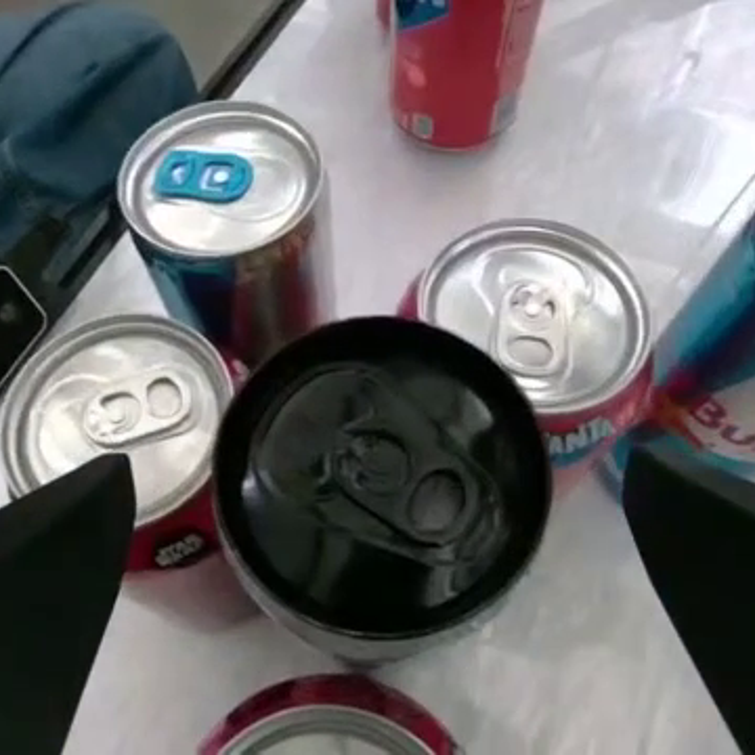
Would pushing the black can near (382, 472) to the left, as seen from the camera, move it toward the blue-and-silver can near (223, 187)? Answer: Yes
If a robot used the blue-and-silver can near (223, 187)'s position as its estimate of where the black can near (382, 472) is, which way would that estimate be off in the image, left or right? Answer: Left
If this scene were split into depth-ordered layers for compositing, would the layer for the blue-and-silver can near (223, 187) sit above the layer for the black can near (382, 472)? Answer: No
